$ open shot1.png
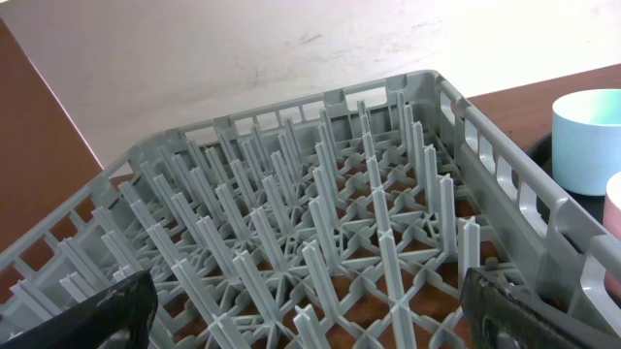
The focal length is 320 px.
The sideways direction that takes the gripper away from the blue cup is left.
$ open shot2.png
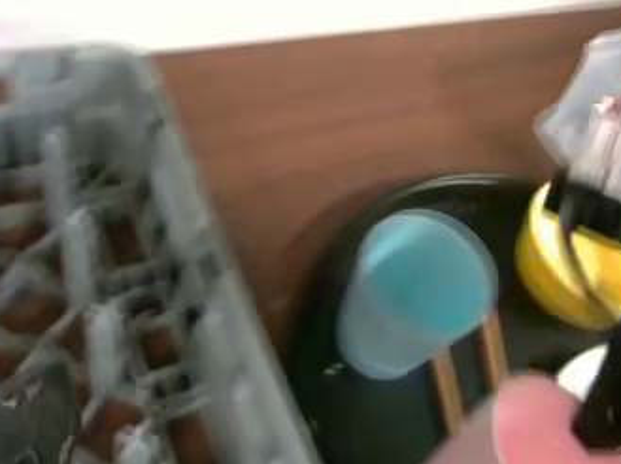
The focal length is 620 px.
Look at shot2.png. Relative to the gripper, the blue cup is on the right.
